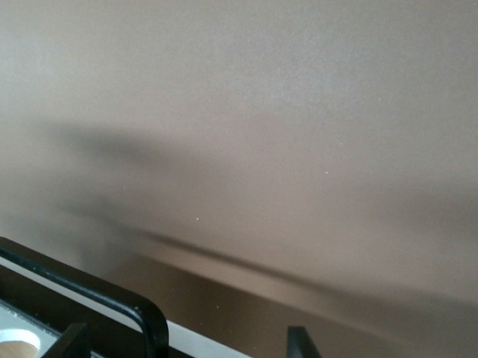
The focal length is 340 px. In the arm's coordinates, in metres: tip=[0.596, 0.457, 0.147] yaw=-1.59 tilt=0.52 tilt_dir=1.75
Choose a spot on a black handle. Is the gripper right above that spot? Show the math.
Black handle: at (123, 300)
Where the gripper would land: (282, 248)
Error right in the image ≈ -0.035 m
Error up in the image ≈ 0.013 m (measured in the arm's xy plane; from this camera angle, the point appears below the landing spot)
Image right, in the arm's axes = (cos(yaw), sin(yaw)) = (cos(-1.59), sin(-1.59)) = (-0.019, -1.000)
Image up, in the arm's axes = (-sin(yaw), cos(yaw)) = (1.000, -0.019)
Move = error right × image right + error up × image up = -0.035 × (-0.019, -1.000) + 0.013 × (1.000, -0.019) = (0.014, 0.035) m
Target = tip + move = (0.596, 0.457) + (0.014, 0.035) = (0.610, 0.492) m
Length of the move = √(0.014² + 0.035²) = 0.038 m
Lined up (within 0.02 m)? 0.038 ≥ 0.02, so no
